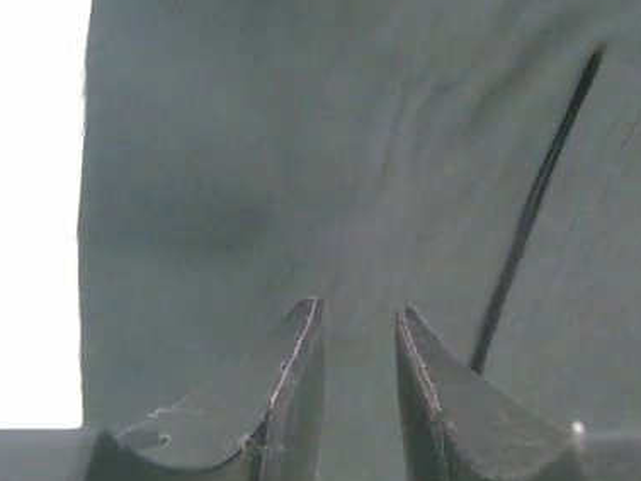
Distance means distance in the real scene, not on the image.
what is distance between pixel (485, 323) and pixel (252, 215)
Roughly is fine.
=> 9 centimeters.
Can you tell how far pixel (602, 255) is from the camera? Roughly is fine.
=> 22 centimeters.
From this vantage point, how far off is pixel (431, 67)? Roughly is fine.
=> 17 centimeters.
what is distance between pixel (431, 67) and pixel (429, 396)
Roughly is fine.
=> 11 centimeters.
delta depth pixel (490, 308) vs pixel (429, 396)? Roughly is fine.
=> 12 centimeters.
